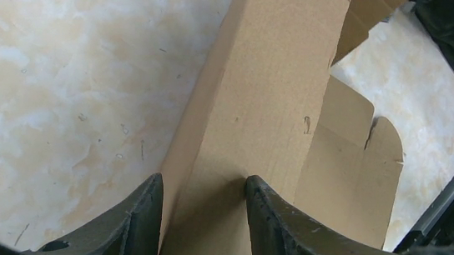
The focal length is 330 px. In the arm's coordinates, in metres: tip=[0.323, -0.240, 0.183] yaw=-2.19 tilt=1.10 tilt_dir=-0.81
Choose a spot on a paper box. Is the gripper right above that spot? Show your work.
Paper box: at (269, 91)
Spot straight below the gripper: (208, 184)
Error right in the picture ≈ 0.028 m
Error up in the picture ≈ 0.043 m
Picture right, in the arm's axes = (cos(yaw), sin(yaw)) = (cos(-2.19), sin(-2.19)) = (-0.580, -0.814)
Picture up, in the arm's axes = (-sin(yaw), cos(yaw)) = (0.814, -0.580)
Move = error right × picture right + error up × picture up = 0.028 × (-0.580, -0.814) + 0.043 × (0.814, -0.580) = (0.019, -0.048) m
New position = tip + move = (0.323, -0.240) + (0.019, -0.048) = (0.342, -0.288) m
Length of the move = √(0.019² + (-0.048)²) = 0.052 m
Lined up (within 0.02 m)? 0.052 ≥ 0.02, so no
